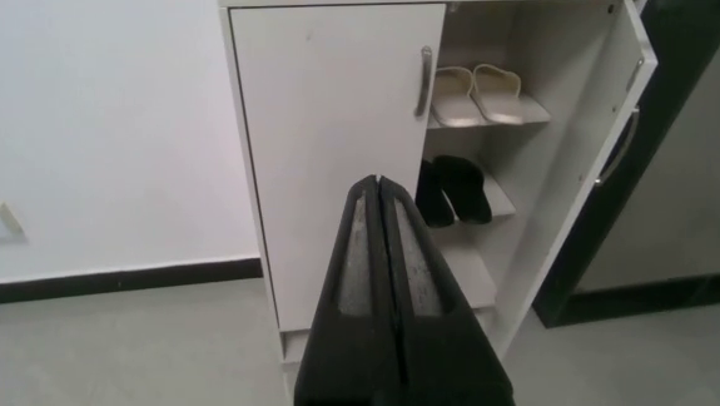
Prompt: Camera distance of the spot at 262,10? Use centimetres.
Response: ~39.6 centimetres.

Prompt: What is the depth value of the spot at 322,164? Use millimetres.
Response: ~526 millimetres.

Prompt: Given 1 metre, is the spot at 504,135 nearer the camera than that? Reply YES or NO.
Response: YES.

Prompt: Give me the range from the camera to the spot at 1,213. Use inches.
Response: ~30.1 inches.

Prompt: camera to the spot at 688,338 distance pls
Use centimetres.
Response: ~97.4 centimetres.

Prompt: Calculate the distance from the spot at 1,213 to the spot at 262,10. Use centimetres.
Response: ~73.4 centimetres.

